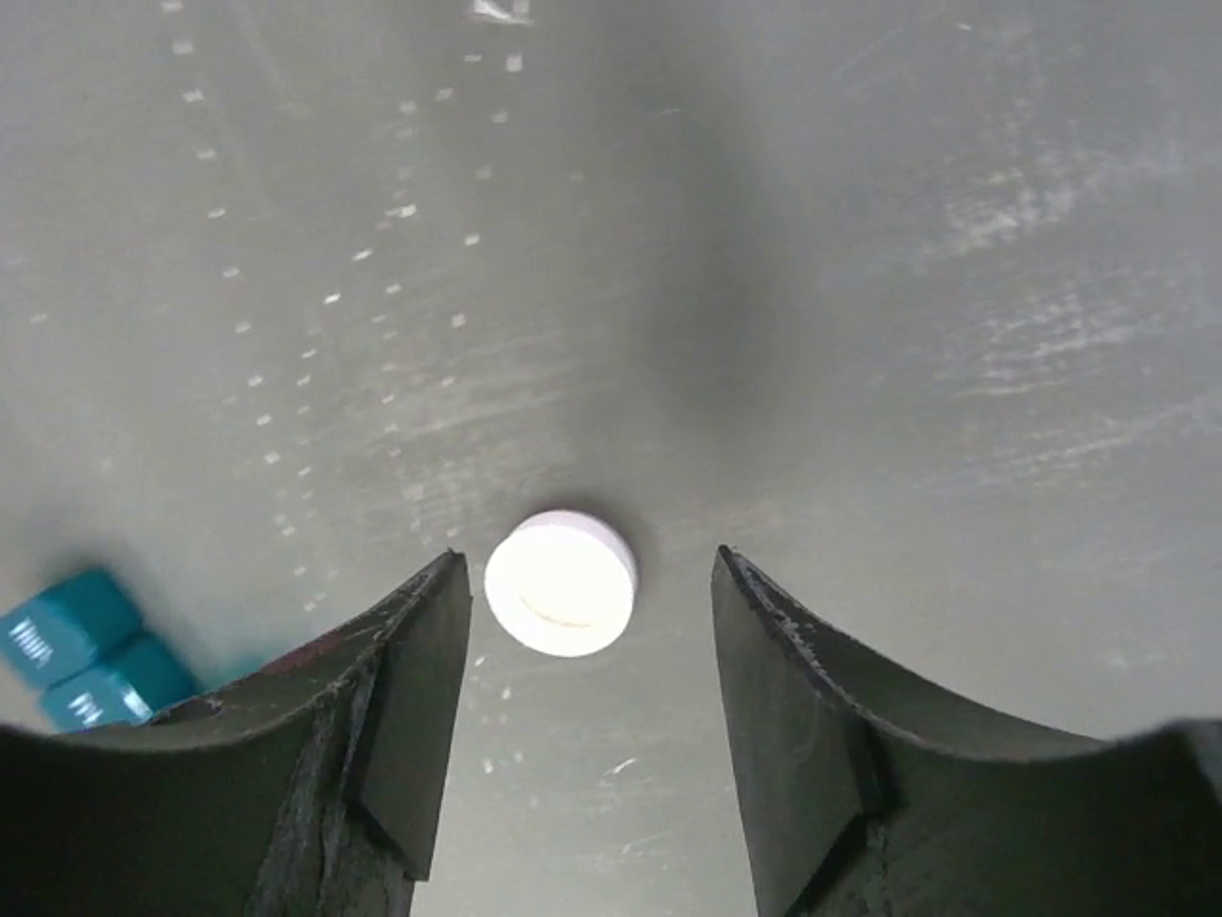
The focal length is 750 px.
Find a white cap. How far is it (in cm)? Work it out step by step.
Position in the image: (562, 574)
Edge pixels: (514, 533), (617, 637)
Size in the image = √((617 - 514)² + (637 - 533)²) = 146 px
Actual size ≈ 4.0 cm
Distance = focal length × actual size / size in the image = 750 × 4.0 / 146 = 20.5 cm
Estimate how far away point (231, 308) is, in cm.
20.7
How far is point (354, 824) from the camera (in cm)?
7.9
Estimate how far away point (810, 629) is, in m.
0.103
